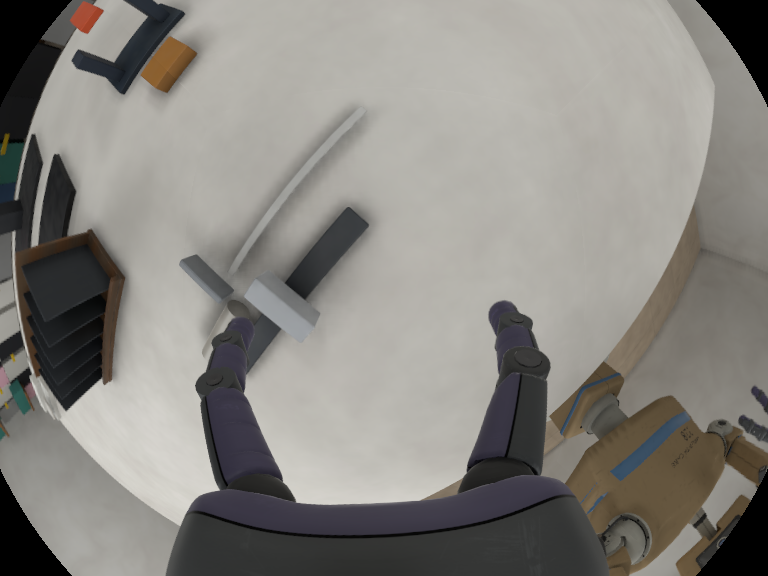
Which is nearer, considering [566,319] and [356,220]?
[356,220]

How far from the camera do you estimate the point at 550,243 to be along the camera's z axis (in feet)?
0.794

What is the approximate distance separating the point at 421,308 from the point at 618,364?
2.291 meters

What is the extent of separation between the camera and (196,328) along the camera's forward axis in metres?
0.253

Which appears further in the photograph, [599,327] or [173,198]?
[599,327]

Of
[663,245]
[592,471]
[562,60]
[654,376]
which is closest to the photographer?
[562,60]

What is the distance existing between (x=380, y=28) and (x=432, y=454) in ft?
1.826

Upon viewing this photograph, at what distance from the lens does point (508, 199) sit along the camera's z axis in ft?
0.742

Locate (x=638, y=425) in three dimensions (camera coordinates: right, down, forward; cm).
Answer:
(53.2, 28.7, 28.5)

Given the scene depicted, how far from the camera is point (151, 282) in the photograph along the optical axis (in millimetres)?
231

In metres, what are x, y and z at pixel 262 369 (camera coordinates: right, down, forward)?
(-0.146, 0.098, 0.273)

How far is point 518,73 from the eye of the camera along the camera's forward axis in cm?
18.1

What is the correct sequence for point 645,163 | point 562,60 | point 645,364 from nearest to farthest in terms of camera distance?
point 562,60 < point 645,163 < point 645,364

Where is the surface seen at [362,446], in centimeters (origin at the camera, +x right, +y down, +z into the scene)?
(-3.1, 23.0, 32.1)

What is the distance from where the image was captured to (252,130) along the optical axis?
192 millimetres

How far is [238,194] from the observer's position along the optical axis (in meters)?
0.211

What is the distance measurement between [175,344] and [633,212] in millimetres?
668

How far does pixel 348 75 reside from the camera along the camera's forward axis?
0.182 m

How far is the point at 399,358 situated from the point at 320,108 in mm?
269

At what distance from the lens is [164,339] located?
256mm

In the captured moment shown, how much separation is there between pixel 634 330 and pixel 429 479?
2.130 meters

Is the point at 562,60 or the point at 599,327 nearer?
the point at 562,60

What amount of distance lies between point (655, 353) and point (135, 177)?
3049 millimetres
